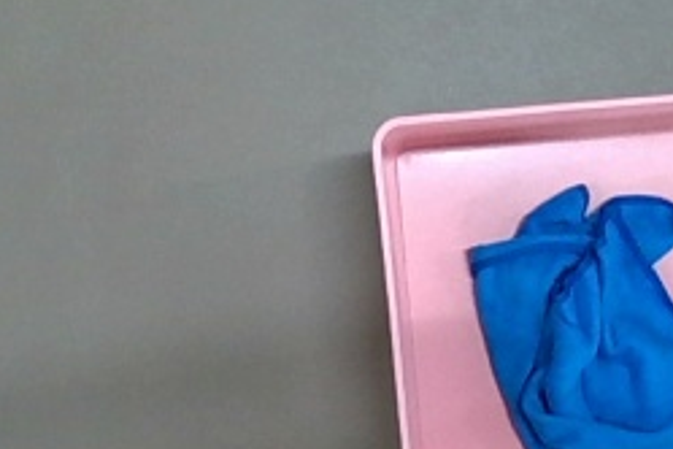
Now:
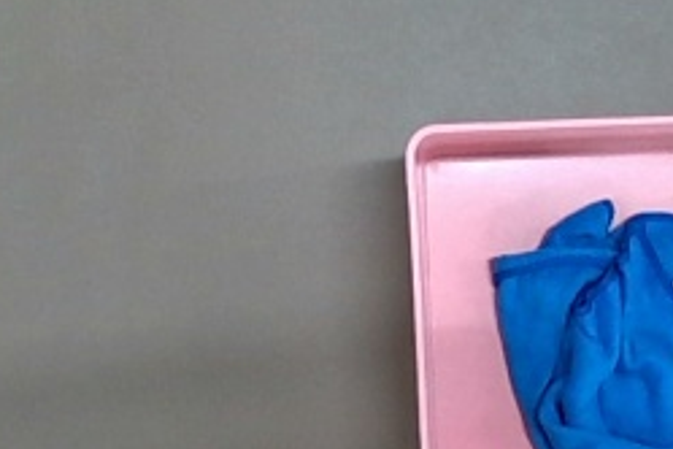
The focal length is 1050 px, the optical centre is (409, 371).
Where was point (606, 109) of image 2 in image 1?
[577, 93]
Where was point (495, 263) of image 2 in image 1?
[472, 254]
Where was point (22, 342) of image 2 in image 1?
[1, 352]
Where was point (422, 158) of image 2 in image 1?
[392, 150]
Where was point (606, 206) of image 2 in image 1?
[581, 191]
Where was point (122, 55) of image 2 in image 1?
[88, 60]
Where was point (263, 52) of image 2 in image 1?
[229, 51]
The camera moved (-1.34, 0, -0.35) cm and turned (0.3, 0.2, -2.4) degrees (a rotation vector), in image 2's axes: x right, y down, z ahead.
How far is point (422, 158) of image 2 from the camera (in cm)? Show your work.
Same point in image 1: (392, 150)
Lens distortion: small
Corrected for the turn = (392, 150) rotated by (-0.3, -0.2, 2.4) degrees = (398, 155)
Disparity in x = 398 - 422 = -24 px
Pixels from centre = 398 - 409 = -11 px
Depth = (focal length · move right - pixels from centre · move ahead) / disparity = (1050 · (-1.34) - (-11) · (-0.35)) / (-24) = (-1407 - 3.85) / (-24) = -1410.85 / (-24) = 58.8 cm
